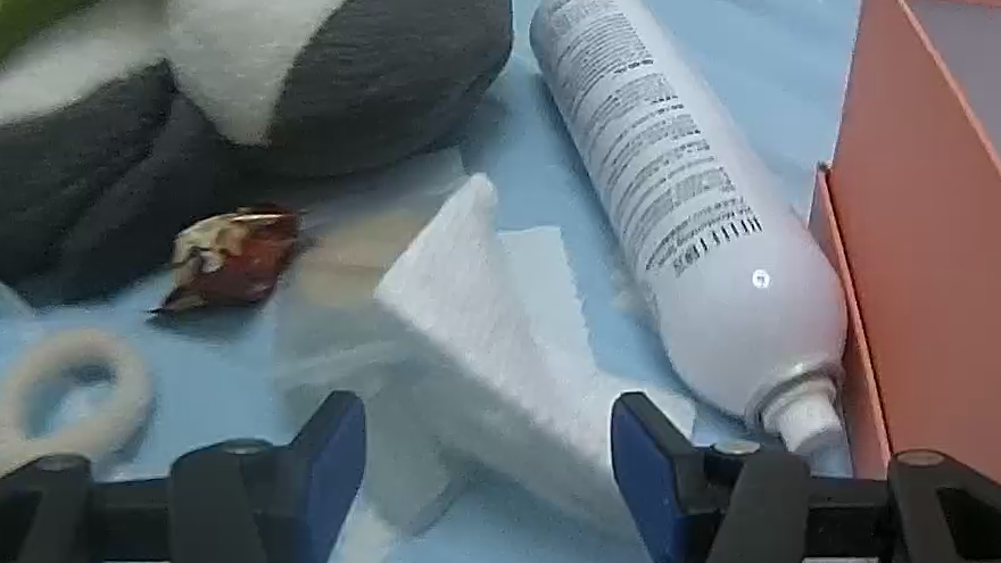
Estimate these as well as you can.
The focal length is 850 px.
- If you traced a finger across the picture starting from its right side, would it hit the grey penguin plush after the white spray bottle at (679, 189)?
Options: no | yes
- yes
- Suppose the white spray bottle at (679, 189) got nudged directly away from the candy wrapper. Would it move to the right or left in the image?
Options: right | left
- right
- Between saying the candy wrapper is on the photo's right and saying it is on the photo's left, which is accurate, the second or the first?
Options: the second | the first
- the second
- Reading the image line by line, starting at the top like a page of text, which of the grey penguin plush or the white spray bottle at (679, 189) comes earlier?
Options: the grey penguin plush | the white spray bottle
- the grey penguin plush
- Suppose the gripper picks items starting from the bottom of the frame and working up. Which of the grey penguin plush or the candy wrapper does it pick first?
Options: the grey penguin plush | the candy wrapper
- the candy wrapper
